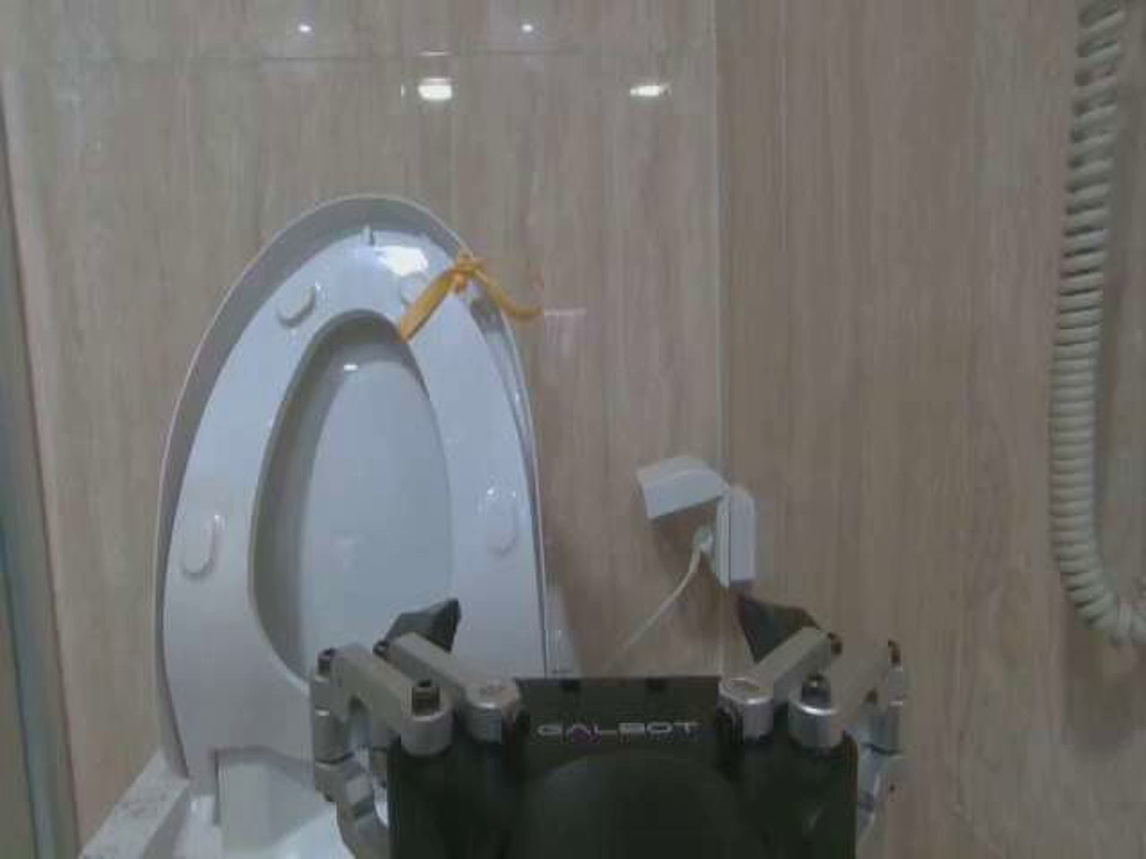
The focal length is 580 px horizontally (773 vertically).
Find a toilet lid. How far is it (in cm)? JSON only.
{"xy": [348, 487], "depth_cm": 63.3}
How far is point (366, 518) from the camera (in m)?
0.633
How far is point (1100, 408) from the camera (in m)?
0.287
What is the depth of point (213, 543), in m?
0.559
